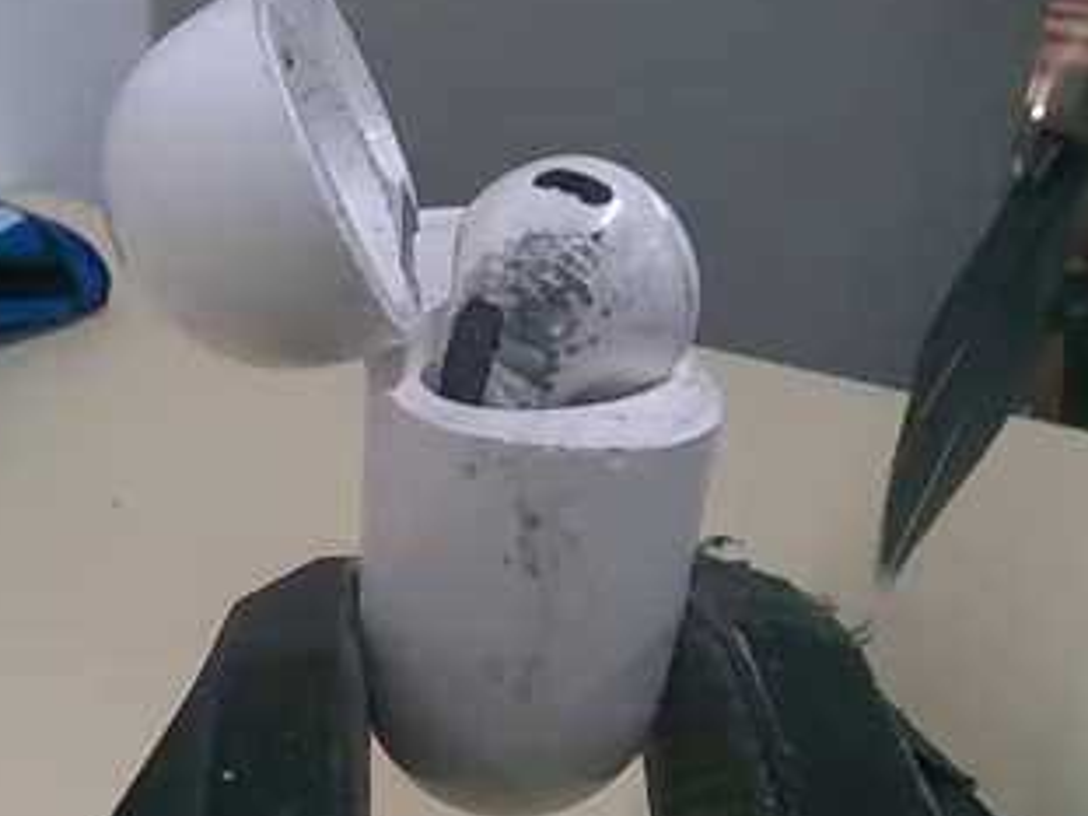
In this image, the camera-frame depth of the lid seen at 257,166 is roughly 7cm.
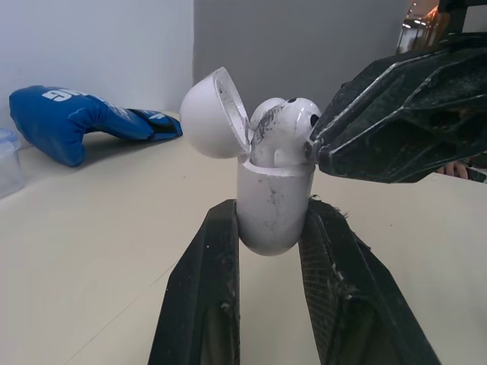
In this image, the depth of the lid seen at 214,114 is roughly 7cm.
